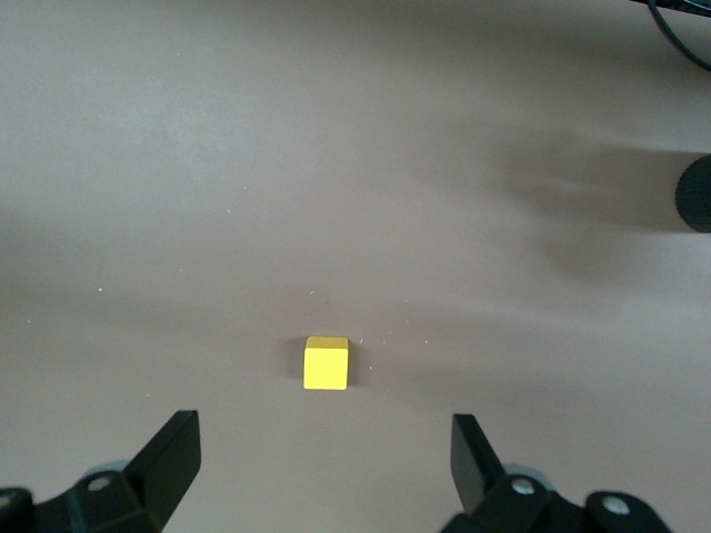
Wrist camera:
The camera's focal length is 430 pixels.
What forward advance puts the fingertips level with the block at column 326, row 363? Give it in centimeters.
31.7
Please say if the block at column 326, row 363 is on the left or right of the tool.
left
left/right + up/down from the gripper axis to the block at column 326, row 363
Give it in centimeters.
left by 2.3; down by 8.6
